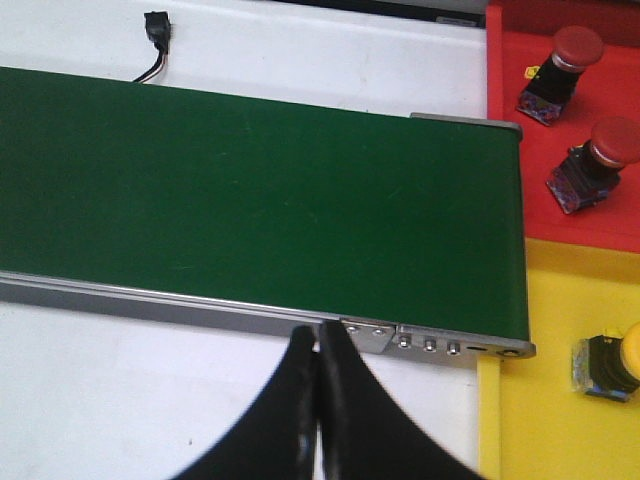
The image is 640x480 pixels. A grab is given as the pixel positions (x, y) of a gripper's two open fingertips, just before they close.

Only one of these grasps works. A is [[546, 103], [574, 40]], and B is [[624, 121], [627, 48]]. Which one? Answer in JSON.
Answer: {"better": "A", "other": "misses"}

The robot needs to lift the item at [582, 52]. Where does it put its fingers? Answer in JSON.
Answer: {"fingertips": [[526, 55], [596, 89]]}

